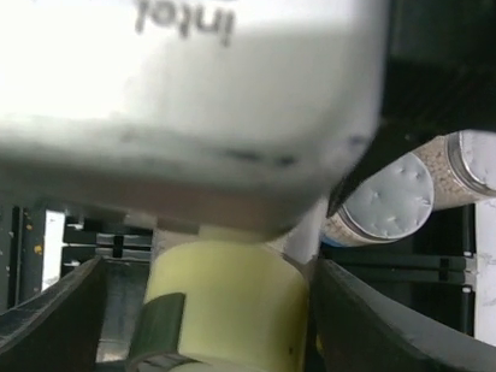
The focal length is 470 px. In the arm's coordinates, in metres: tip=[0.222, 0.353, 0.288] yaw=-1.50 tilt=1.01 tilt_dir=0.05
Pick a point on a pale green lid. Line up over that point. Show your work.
Pale green lid: at (219, 335)
Spot straight below the gripper: (208, 274)
Offset right in the image: about 0.001 m
Offset up in the image: about -0.015 m
Image right, in the arm's axes = (cos(yaw), sin(yaw)) = (cos(-1.50), sin(-1.50)) = (0.071, -0.997)
Image up, in the arm's axes = (-sin(yaw), cos(yaw)) = (0.997, 0.071)
Move = offset right * image right + offset up * image up = 0.001 * (0.071, -0.997) + (-0.015) * (0.997, 0.071) = (-0.015, -0.002) m
Goal = tip + move = (0.222, 0.353) + (-0.015, -0.002) = (0.207, 0.351) m
Distance to move = sqrt((-0.015)^2 + (-0.002)^2) = 0.015 m
Lined up before moving (within 0.02 m)? 0.015 < 0.02, so yes
